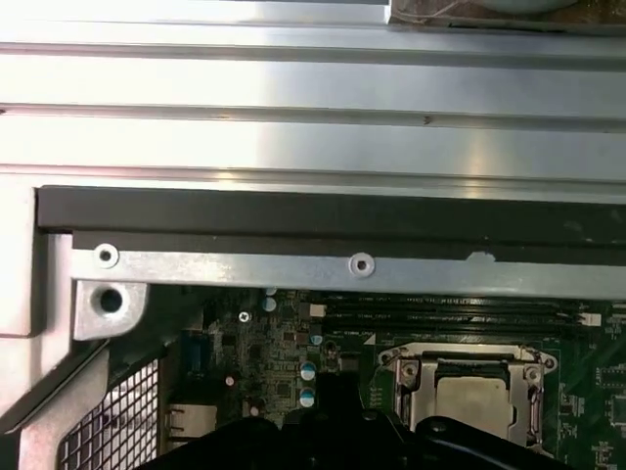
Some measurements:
Which one is closer up, pixel (x=96, y=224) or pixel (x=491, y=98)? -> pixel (x=96, y=224)
What's the distance from my viewpoint to pixel (x=306, y=276)? A rough figure will do. -> 75 mm
Kindly provide the distance between pixel (x=491, y=98) and pixel (x=302, y=143). A rough figure will do. -> 125 mm
distance camera pixel (x=400, y=137)
A rough figure will do. -> 250 mm
For this image, determine the depth of pixel (x=302, y=143). A rough figure will do. -> 249 mm
